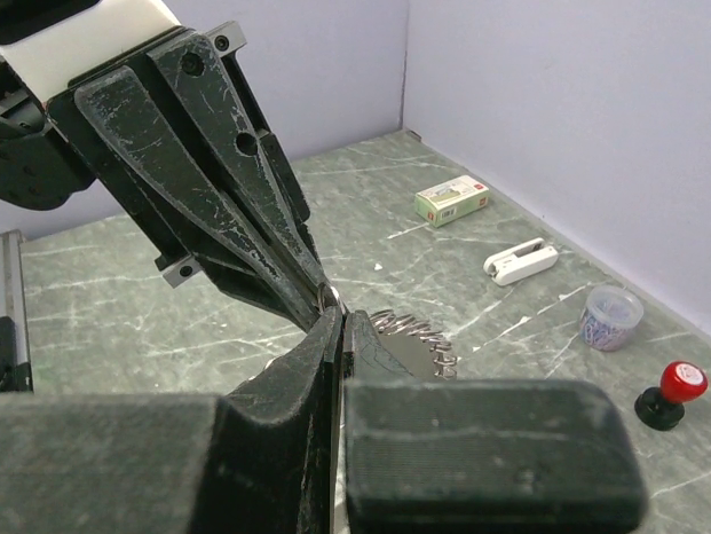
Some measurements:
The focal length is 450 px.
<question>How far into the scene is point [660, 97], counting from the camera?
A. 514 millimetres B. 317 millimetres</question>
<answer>A. 514 millimetres</answer>
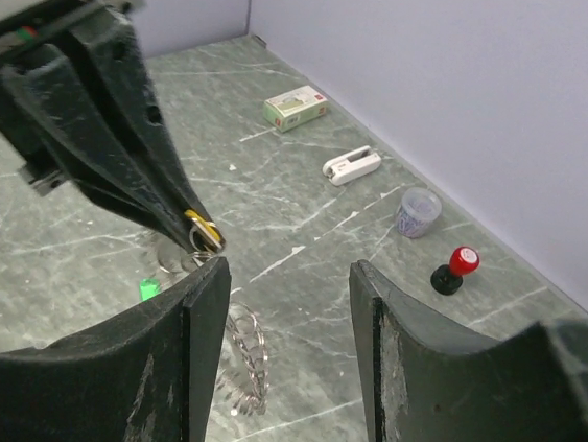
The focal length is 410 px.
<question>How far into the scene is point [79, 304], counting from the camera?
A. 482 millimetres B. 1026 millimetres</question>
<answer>A. 482 millimetres</answer>
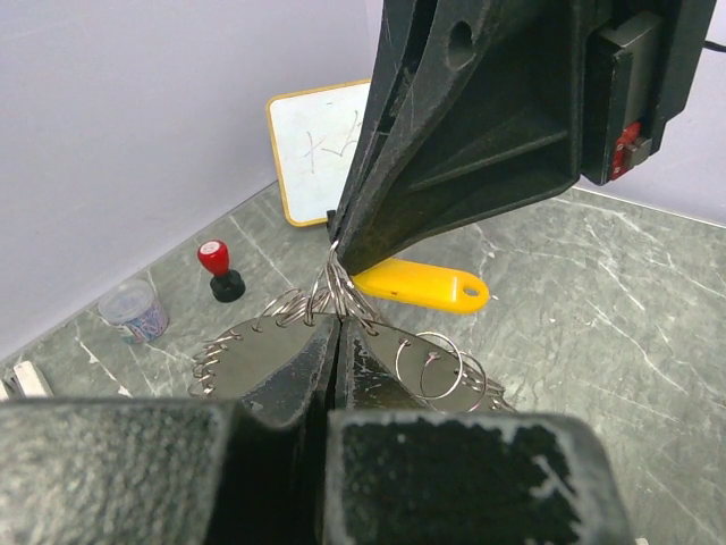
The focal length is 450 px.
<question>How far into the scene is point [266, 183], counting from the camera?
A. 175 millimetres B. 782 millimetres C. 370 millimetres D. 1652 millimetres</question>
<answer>B. 782 millimetres</answer>
